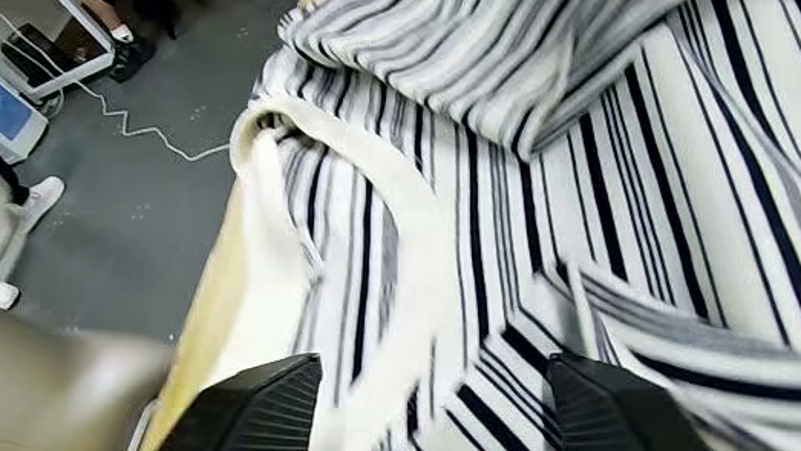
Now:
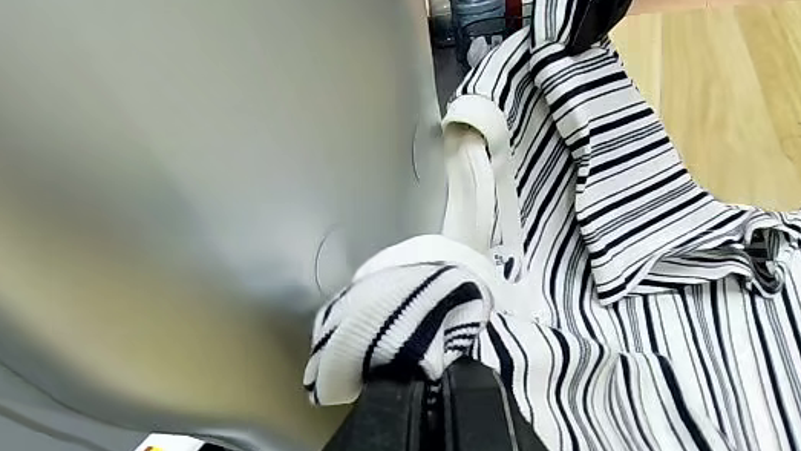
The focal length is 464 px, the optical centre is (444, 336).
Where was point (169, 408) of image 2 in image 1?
moved
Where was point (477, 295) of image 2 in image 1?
moved
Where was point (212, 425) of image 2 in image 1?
moved
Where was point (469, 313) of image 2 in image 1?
moved
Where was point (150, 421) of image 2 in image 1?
moved
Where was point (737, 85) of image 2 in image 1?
out of view
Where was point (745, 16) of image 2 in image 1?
out of view
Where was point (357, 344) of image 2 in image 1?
moved
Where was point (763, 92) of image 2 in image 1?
out of view
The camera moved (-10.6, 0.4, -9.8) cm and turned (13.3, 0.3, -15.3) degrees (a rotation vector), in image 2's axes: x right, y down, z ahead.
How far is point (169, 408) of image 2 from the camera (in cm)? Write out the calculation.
Match in image 1: it moved, so can't triangulate
Depth by eye ≈ 10.8 cm
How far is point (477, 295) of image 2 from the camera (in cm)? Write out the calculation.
Match in image 1: it moved, so can't triangulate
Depth by eye ≈ 9.9 cm
